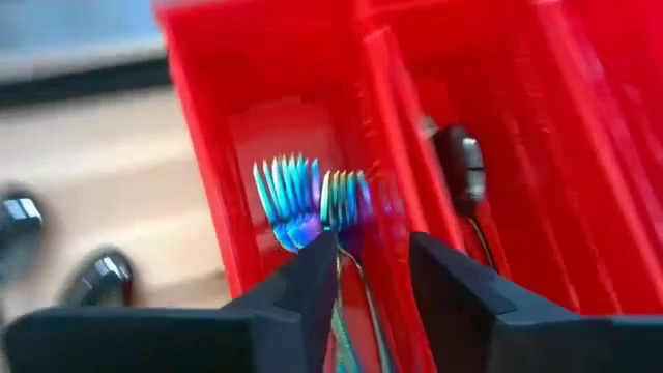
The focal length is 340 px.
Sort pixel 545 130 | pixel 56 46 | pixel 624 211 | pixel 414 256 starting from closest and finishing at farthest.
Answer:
pixel 414 256, pixel 624 211, pixel 545 130, pixel 56 46

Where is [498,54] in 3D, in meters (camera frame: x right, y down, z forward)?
(0.112, -0.092, 0.227)

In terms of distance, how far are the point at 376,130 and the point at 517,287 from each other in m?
0.13

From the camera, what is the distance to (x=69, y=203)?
229 millimetres

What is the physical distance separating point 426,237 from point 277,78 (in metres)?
0.17

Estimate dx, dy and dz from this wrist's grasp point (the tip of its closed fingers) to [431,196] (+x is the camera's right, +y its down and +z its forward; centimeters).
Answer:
(3.7, -1.6, 5.2)

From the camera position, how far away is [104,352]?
0.117ft

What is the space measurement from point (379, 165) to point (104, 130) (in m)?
0.20

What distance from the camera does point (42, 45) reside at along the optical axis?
0.798ft

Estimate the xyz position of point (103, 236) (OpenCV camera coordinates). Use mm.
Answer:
(-160, 32, 229)

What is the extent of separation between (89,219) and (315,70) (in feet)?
0.61

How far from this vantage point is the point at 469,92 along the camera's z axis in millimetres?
258

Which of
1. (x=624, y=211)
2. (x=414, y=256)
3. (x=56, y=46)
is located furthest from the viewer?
(x=56, y=46)

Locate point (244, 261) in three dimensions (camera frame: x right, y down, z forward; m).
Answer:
(-0.044, 0.035, 0.164)

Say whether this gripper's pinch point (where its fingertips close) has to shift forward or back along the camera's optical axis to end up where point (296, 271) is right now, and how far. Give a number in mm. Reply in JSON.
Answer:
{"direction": "back", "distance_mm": 34}

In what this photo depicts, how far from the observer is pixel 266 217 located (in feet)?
0.77

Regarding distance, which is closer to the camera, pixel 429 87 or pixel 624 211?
pixel 624 211

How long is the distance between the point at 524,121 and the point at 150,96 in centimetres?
26.8

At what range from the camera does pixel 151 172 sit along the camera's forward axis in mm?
242

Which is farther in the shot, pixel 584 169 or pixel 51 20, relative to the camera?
pixel 51 20

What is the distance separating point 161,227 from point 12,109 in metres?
0.13

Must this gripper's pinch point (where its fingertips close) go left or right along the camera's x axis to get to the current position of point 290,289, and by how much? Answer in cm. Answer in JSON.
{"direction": "left", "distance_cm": 1.9}

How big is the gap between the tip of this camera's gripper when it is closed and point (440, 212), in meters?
0.06

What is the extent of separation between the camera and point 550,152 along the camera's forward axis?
0.675ft

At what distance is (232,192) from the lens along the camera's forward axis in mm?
187

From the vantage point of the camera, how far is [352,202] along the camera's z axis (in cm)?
22.0
